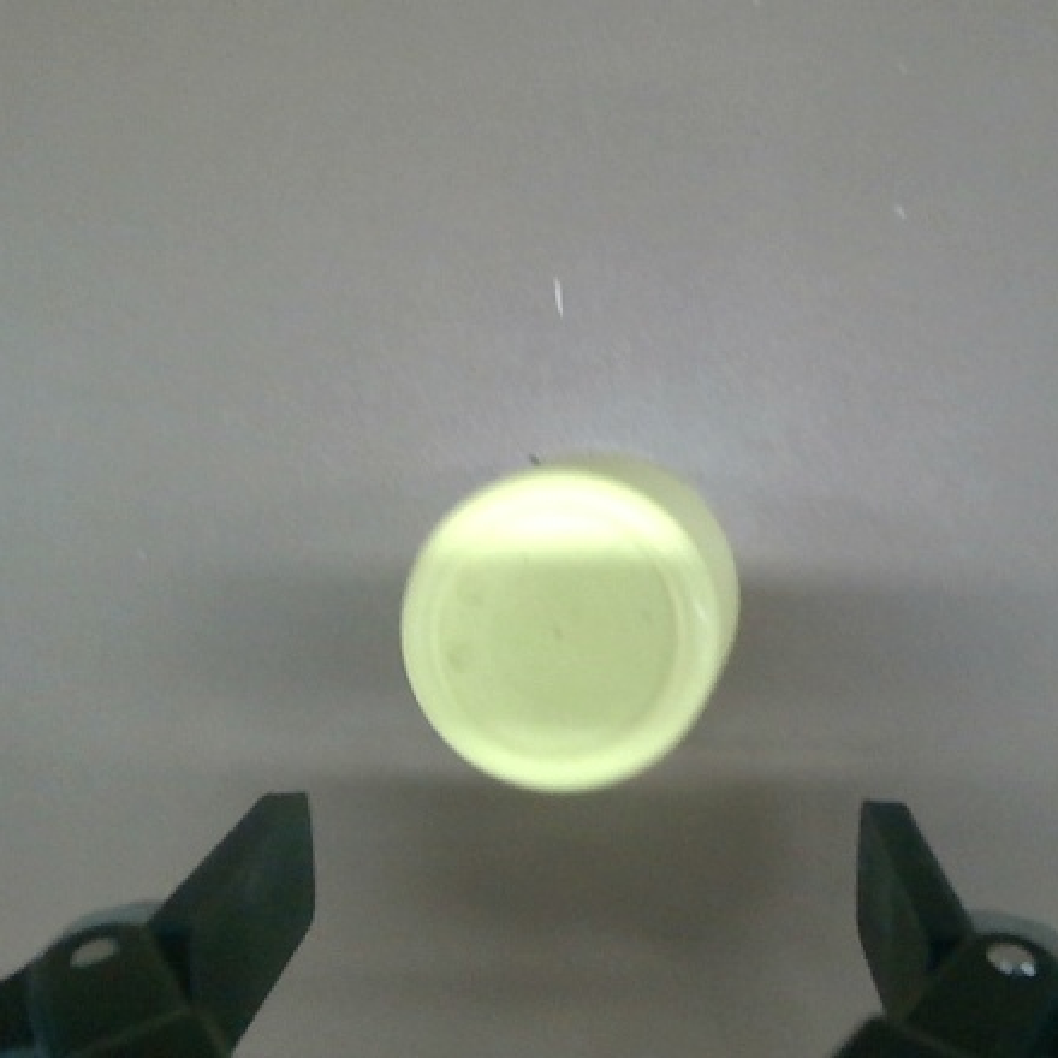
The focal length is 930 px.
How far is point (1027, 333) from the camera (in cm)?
24.7
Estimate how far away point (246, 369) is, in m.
0.25
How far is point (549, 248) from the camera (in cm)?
24.9
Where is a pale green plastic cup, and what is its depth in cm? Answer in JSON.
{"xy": [571, 599], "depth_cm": 16.0}
